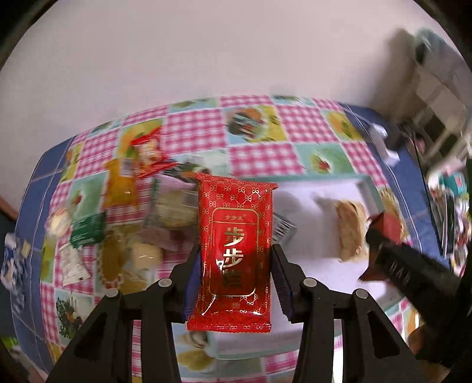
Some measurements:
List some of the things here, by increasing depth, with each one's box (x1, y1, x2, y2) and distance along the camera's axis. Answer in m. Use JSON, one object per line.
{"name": "red candy wrapper", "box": [187, 173, 278, 332], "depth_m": 0.119}
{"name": "clear plastic snack packet", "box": [140, 174, 198, 252], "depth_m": 0.205}
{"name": "green snack packet", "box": [70, 212, 106, 248], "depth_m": 0.212}
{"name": "orange snack packet", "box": [104, 158, 137, 208], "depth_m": 0.235}
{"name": "white plastic tray", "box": [207, 176, 401, 359], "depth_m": 0.265}
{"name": "white plastic device", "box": [369, 124, 399, 167], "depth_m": 0.332}

